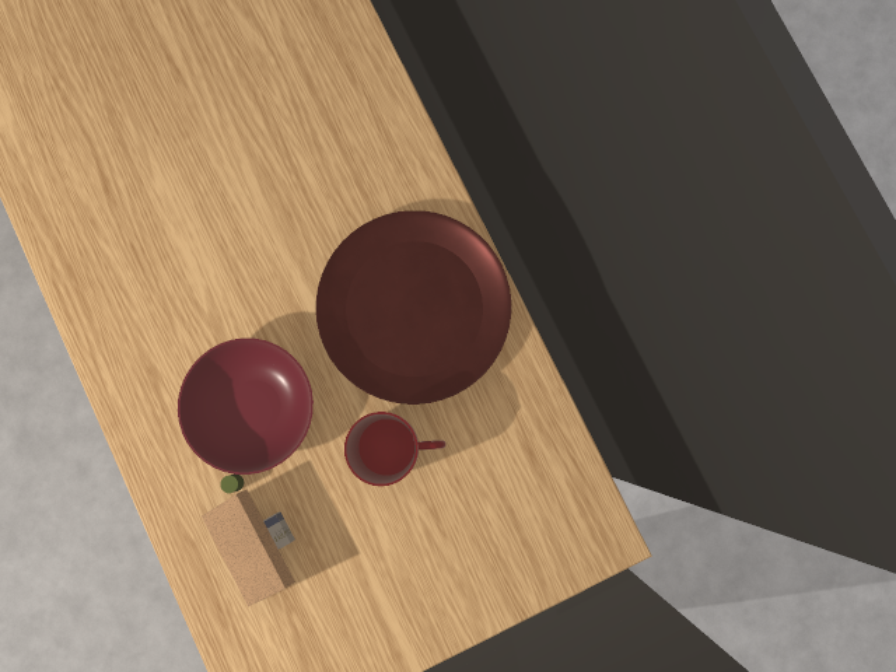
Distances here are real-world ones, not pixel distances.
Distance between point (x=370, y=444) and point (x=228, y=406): 196 mm
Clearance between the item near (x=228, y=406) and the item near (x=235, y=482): 11 mm
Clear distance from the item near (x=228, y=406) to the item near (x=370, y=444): 53 mm
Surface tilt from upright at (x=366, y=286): 90 deg
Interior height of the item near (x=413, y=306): 21 mm
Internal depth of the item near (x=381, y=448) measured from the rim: 78 mm
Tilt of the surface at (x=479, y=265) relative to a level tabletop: 23 deg
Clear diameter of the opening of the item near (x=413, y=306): 257 mm
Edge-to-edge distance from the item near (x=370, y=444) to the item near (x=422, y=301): 16 mm
